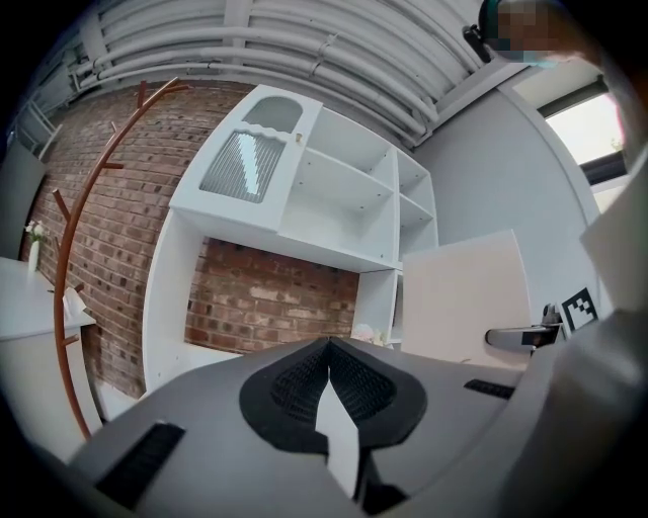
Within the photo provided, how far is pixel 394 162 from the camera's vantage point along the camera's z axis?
609 millimetres

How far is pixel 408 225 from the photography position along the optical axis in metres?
0.779

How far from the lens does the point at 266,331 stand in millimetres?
598

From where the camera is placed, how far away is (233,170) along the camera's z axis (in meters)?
0.341

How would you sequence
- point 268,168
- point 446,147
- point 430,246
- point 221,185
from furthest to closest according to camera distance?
point 446,147, point 430,246, point 268,168, point 221,185

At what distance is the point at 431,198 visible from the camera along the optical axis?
0.683 meters

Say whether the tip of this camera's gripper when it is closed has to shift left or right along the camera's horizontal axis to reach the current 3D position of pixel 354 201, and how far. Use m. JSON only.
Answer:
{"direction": "right", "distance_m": 0.127}

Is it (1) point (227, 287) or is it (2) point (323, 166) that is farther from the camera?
(1) point (227, 287)

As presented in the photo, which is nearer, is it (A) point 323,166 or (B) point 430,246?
(A) point 323,166

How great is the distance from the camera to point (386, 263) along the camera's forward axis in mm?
493

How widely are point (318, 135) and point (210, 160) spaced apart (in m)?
0.541

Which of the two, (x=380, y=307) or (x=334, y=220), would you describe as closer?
(x=380, y=307)

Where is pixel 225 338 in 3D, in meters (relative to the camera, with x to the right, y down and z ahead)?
(-0.417, 0.323, 0.528)

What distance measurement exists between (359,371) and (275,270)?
623 mm

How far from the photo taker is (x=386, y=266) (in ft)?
1.651

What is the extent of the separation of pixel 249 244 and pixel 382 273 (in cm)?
51.4

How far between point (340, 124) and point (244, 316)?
0.951 meters

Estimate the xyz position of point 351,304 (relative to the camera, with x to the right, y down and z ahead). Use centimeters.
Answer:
(13.3, 22.4, 76.7)

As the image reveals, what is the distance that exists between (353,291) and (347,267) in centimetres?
20.4

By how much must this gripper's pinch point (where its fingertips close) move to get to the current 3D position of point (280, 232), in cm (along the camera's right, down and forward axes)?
(-12.2, -12.6, 26.6)

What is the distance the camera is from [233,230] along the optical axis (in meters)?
0.392

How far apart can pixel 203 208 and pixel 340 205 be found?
0.584m

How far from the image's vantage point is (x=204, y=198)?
301 millimetres

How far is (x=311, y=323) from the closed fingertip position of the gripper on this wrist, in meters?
0.618

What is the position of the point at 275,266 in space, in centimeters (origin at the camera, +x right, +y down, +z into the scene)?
(-21.9, 2.6, 65.0)

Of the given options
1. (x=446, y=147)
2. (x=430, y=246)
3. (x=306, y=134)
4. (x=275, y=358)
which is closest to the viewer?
(x=275, y=358)

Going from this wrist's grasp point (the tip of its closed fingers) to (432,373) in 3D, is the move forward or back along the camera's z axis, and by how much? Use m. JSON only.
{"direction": "back", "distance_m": 0.058}
